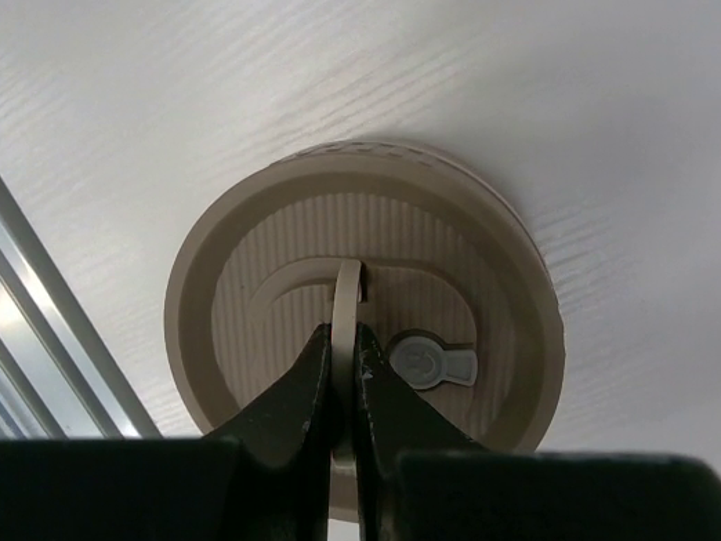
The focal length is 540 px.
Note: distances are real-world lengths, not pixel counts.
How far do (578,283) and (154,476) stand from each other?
0.19 meters

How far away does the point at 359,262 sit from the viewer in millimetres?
141

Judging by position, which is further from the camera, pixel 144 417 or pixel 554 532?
pixel 144 417

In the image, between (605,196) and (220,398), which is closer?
(220,398)

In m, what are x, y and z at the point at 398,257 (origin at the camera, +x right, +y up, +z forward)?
(0.010, 0.004, 0.144)

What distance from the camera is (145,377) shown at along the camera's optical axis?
0.25 metres

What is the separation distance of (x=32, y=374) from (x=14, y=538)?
26.9 centimetres

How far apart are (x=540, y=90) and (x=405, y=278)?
0.280ft

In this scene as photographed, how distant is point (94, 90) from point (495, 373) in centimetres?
18.2

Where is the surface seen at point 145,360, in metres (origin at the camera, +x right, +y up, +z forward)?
(-0.097, -0.041, 0.244)

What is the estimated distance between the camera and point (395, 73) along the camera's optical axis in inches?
7.29

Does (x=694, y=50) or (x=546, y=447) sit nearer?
(x=694, y=50)

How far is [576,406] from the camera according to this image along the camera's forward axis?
0.21 meters

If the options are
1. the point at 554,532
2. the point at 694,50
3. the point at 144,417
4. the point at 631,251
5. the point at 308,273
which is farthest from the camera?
the point at 144,417

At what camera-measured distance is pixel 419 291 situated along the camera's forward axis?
146mm

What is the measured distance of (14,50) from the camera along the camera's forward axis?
21.0 centimetres

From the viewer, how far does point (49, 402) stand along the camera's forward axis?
262 mm

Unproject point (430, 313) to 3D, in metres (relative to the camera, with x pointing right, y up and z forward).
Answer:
(0.019, -0.012, 0.148)

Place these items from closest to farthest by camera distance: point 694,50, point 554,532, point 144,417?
point 554,532
point 694,50
point 144,417

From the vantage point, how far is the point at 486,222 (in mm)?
139

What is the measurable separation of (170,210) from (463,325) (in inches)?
5.19

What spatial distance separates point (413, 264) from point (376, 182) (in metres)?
0.02

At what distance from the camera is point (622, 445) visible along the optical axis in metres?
0.21
